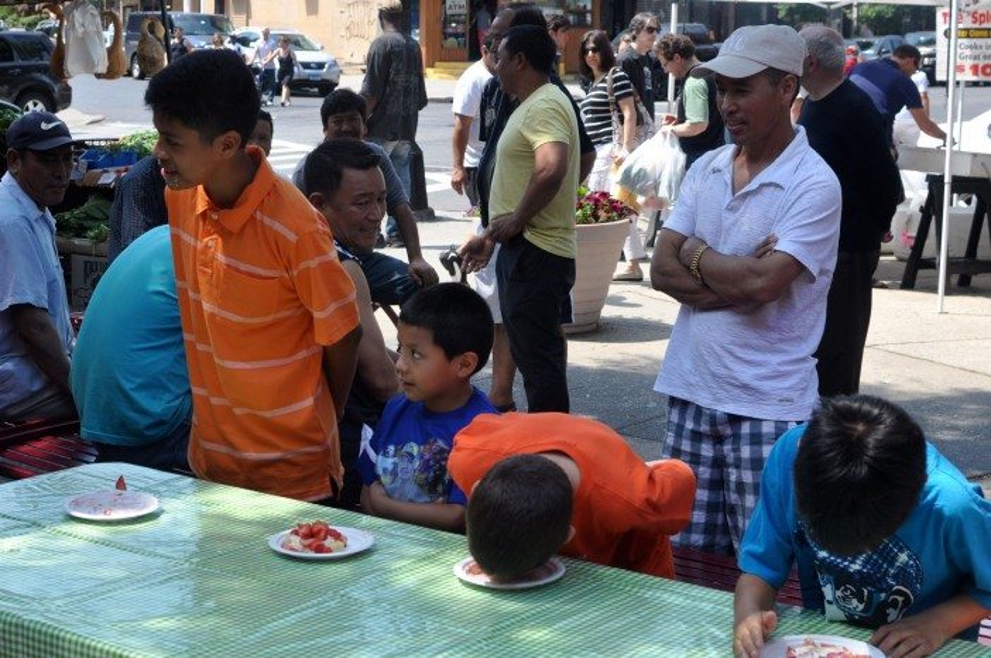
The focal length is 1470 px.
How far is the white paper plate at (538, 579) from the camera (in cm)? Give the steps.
Opposite edges: (453, 572), (565, 573)
Physical size ≈ 22.9 cm
Apparent size = √((565 − 453)² + (573 − 572)²) = 112 px
Distance = focal length × physical size / apparent size = 1470 × 22.9 / 112 = 300.6 cm
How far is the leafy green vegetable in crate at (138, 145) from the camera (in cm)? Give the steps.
Opposite edges: (116, 148), (156, 134)
Physical size ≈ 29.4 cm
Apparent size = √((156 − 116)² + (148 − 134)²) = 42 px
Distance = focal length × physical size / apparent size = 1470 × 29.4 / 42 = 1029.0 cm
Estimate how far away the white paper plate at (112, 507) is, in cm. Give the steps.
Opposite edges: (65, 507), (160, 505)
Physical size ≈ 22.7 cm
Apparent size = √((160 − 65)² + (507 − 505)²) = 95 px
Distance = focal length × physical size / apparent size = 1470 × 22.7 / 95 = 351.3 cm
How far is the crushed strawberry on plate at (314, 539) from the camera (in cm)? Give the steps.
Opposite edges: (282, 541), (347, 541)
Physical size ≈ 14.1 cm
Apparent size = 347 − 282 = 65 px
Distance = focal length × physical size / apparent size = 1470 × 14.1 / 65 = 318.9 cm
